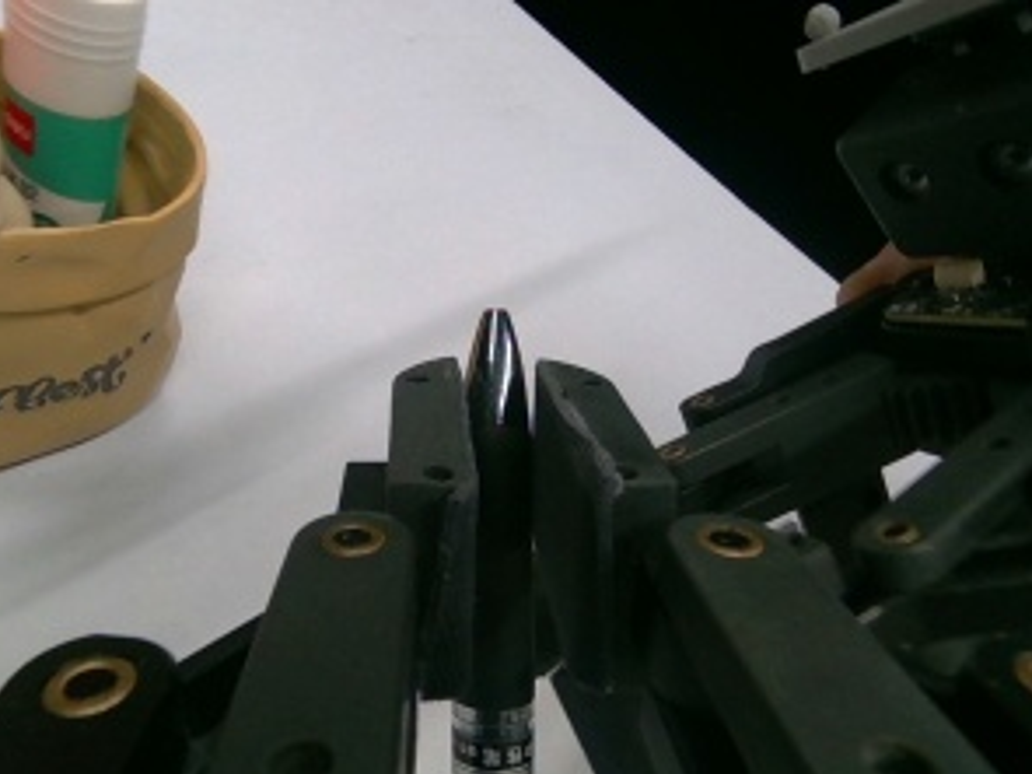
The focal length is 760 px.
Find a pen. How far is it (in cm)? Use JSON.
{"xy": [491, 705], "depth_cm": 9.3}
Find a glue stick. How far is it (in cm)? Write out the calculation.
Pixel: (71, 50)
Edges: (5, 113), (127, 113)
Size in the image = 127 - 5 = 122 px
True size ~ 2.5 cm
Depth = focal length * true size / size in the image = 760 * 2.5 / 122 = 15.6 cm
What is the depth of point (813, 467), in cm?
14.8
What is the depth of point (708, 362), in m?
0.345
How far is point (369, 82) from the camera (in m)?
0.371
